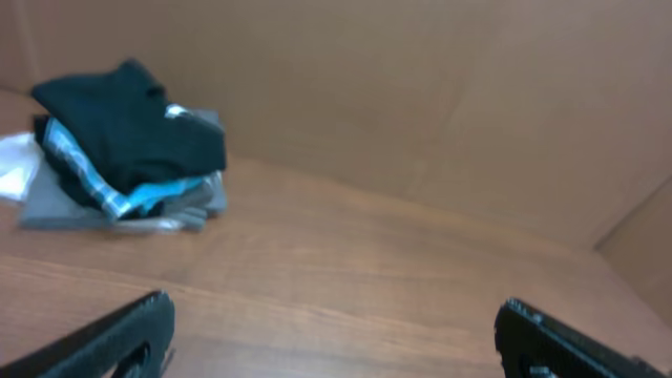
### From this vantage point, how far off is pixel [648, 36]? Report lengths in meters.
0.672 meters, roughly.

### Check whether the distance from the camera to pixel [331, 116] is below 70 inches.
yes

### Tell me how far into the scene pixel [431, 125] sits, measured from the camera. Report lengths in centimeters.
Close to 75.5 centimeters.

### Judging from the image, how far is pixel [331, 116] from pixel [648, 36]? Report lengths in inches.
Close to 25.6 inches.

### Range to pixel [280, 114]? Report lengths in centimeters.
Depth: 71.8 centimeters.

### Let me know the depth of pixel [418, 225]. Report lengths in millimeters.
Its depth is about 806 millimeters.

